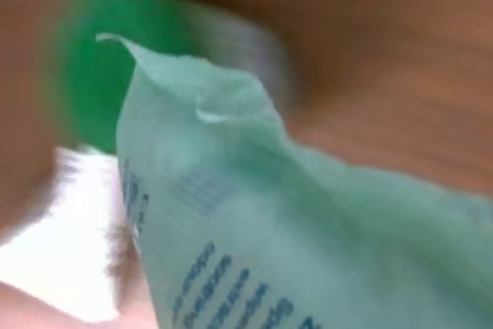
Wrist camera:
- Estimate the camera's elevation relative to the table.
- It's 9.5 inches up.
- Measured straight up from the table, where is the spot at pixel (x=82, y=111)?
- Its height is 3.3 inches.
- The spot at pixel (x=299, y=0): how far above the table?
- It's 0.0 inches up.
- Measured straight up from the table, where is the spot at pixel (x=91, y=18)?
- Its height is 3.3 inches.
